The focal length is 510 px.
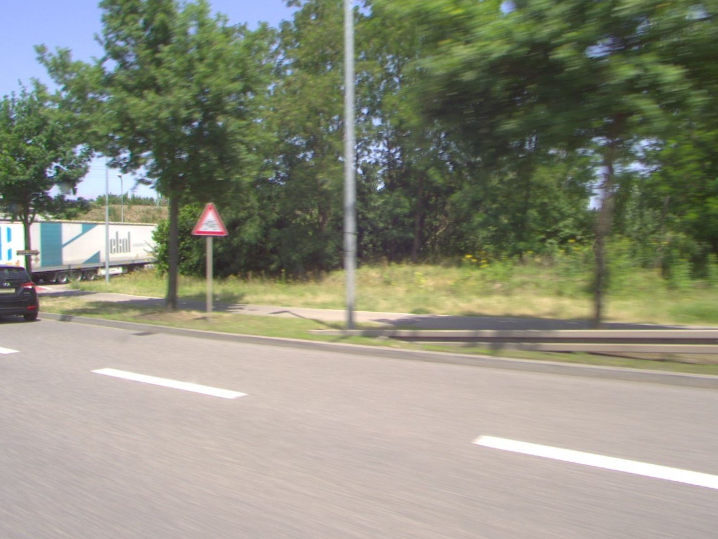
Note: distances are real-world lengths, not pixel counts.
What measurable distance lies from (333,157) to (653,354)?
15.5m

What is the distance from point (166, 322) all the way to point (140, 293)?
10498 millimetres

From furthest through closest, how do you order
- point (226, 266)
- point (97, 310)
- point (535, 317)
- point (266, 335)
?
1. point (226, 266)
2. point (97, 310)
3. point (535, 317)
4. point (266, 335)

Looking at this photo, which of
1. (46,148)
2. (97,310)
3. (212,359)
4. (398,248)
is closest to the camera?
(212,359)

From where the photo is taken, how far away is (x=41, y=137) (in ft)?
60.5

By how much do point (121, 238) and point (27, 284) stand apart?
2668 cm

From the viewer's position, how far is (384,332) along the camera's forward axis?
9.33m

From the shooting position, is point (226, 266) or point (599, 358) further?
point (226, 266)

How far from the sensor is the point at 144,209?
63.7 m

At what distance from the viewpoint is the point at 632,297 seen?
14.5m

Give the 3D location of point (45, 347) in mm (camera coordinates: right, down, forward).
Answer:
(-5996, 1419, 9880)

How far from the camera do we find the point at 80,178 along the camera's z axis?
67.8ft

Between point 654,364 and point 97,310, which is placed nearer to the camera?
point 654,364

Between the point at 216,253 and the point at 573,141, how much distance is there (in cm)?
2427

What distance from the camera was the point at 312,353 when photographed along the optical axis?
9.04 metres

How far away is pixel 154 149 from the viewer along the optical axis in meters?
13.3

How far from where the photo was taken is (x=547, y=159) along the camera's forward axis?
20.1 meters

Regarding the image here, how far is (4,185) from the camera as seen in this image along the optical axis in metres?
18.3

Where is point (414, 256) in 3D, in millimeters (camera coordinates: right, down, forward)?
(2807, -614, 25347)

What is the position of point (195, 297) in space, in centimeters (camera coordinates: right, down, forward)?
(-630, 101, 1974)

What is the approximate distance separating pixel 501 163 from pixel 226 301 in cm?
1128

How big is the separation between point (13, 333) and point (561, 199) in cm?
2137

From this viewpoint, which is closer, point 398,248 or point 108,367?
point 108,367
